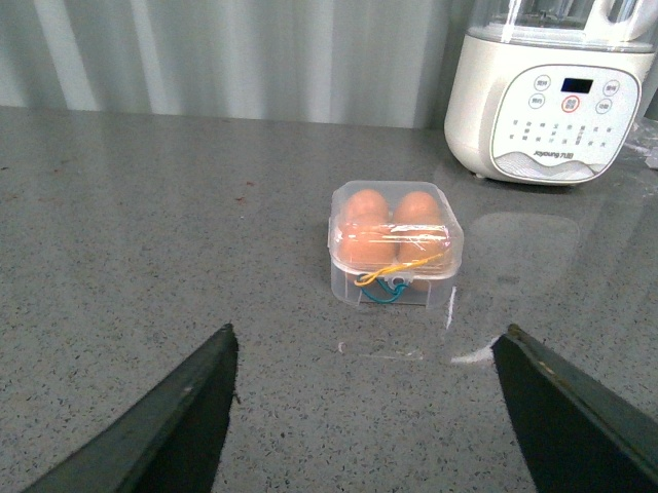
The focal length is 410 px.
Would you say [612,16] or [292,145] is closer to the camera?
[612,16]

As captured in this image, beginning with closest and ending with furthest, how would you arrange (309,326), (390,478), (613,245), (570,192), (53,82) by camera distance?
(390,478)
(309,326)
(613,245)
(570,192)
(53,82)

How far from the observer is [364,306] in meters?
0.316

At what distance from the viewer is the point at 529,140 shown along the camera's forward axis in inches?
18.65

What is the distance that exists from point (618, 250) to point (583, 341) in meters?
0.171

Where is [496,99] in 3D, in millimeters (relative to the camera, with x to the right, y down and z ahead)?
(192, -176, 466)

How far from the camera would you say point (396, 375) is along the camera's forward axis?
0.857 feet

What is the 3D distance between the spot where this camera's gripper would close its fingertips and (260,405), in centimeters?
15.9

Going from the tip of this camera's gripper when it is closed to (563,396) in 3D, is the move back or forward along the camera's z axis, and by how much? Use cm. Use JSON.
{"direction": "back", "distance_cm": 2.6}

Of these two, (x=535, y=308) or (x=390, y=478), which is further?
(x=535, y=308)

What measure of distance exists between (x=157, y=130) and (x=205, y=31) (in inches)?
7.21

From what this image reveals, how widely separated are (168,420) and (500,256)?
1.227 ft

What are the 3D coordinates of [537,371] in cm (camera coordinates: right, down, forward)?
(4.2, 2.4, 8.2)

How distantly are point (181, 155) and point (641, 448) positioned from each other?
0.597 m

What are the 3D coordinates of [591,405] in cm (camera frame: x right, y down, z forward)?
(4.6, 2.7, 7.1)

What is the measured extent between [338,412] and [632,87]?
46.7cm

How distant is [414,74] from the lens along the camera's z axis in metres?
0.698

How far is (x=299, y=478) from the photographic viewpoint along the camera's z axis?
0.668ft

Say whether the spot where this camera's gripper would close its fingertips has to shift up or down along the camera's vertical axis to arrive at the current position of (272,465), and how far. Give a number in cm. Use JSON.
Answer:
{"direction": "down", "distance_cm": 8.8}

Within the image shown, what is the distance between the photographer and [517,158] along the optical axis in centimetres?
48.7

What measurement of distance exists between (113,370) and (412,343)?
0.196m

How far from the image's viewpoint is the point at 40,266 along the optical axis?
1.121 feet

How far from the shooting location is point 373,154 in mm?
615

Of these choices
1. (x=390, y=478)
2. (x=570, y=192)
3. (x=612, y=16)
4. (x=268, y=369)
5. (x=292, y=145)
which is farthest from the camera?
(x=292, y=145)

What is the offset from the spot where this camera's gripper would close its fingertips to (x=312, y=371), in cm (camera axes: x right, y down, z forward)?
(-1.9, 5.4, 15.9)

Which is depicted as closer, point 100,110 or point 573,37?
point 573,37

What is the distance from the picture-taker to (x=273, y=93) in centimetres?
72.2
